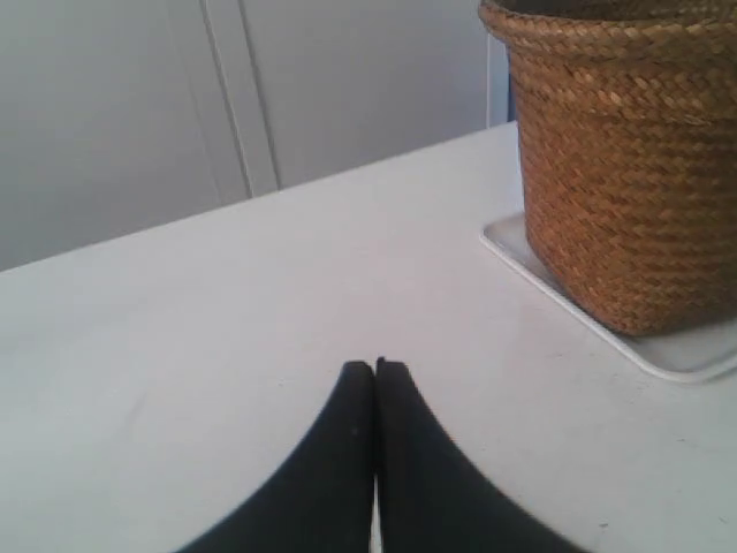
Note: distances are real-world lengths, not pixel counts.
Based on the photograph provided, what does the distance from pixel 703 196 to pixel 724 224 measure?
0.028 m

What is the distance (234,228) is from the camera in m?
0.693

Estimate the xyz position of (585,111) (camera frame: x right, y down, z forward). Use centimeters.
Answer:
(13.2, -8.4, 34.5)

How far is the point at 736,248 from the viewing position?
367mm

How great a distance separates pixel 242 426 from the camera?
1.295ft

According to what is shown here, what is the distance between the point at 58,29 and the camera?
0.811 metres

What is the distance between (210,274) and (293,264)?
87mm

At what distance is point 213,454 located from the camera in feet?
1.233

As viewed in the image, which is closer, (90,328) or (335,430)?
(335,430)

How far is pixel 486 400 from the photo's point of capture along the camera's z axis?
15.45 inches

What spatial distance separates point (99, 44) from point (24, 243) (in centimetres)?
34.9

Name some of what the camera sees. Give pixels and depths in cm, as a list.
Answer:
- white table [206, 334]: 50.1 cm
- straw basket [627, 172]: 35.1 cm

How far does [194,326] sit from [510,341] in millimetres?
278

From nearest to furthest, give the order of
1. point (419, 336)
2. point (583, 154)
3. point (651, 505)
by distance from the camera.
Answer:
point (651, 505), point (583, 154), point (419, 336)

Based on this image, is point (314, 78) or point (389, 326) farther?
point (314, 78)

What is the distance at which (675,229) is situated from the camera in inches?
14.20

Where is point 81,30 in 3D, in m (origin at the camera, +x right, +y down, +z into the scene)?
(-0.410, -0.316, 0.823)

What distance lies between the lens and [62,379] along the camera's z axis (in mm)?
469
